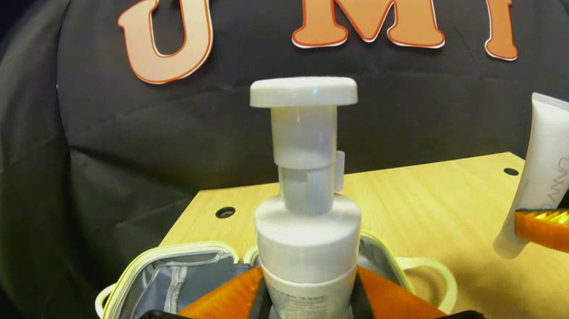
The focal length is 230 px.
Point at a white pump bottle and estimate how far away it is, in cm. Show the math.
Pixel: (308, 220)
Edge pixels: (254, 214), (359, 211)
Span in pixels = sqrt((359 - 254)**2 + (214 - 211)**2) = 105 px
Real span ~ 4.5 cm
Depth = focal length * real span / span in pixels = 230 * 4.5 / 105 = 9.9 cm
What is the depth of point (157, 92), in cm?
47.8
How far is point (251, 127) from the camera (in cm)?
56.7
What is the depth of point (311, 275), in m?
0.088
